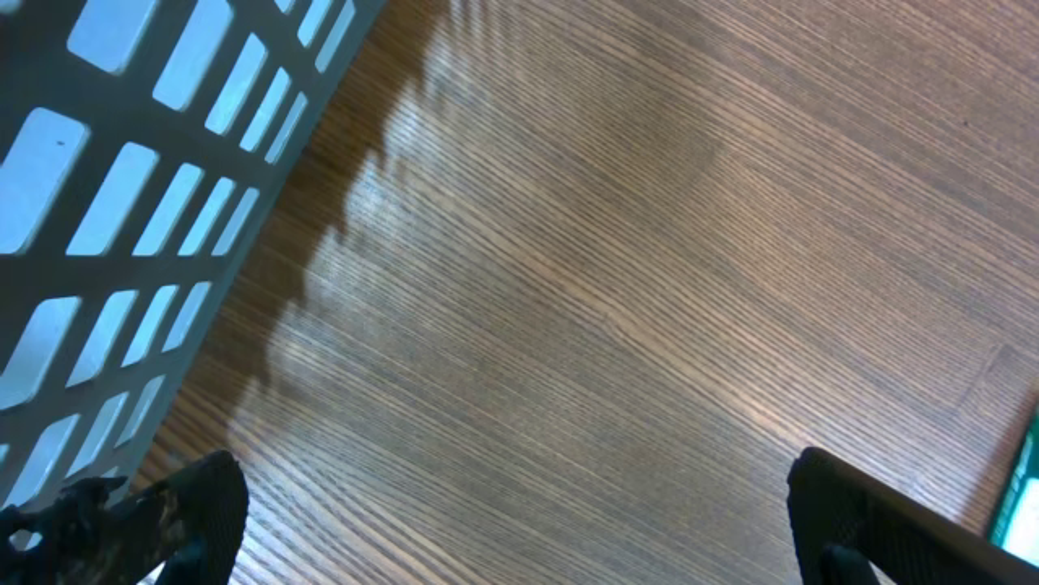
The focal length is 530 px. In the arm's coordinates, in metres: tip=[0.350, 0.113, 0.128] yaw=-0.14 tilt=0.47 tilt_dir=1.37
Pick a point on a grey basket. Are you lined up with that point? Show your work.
Grey basket: at (168, 91)
Where the gripper would land: (507, 374)
Error right in the image ≈ -0.088 m
Error up in the image ≈ 0.084 m
Image right, in the arm's axes = (cos(yaw), sin(yaw)) = (cos(-0.14), sin(-0.14)) = (0.990, -0.140)
Image up, in the arm's axes = (-sin(yaw), cos(yaw)) = (0.140, 0.990)
Move = error right × image right + error up × image up = -0.088 × (0.990, -0.140) + 0.084 × (0.140, 0.990) = (-0.075, 0.095) m
Goal = tip + move = (0.350, 0.113) + (-0.075, 0.095) = (0.275, 0.208) m
Distance to move = √((-0.075)² + 0.095²) = 0.121 m
Lined up (within 0.02 m)? 0.121 ≥ 0.02, so no
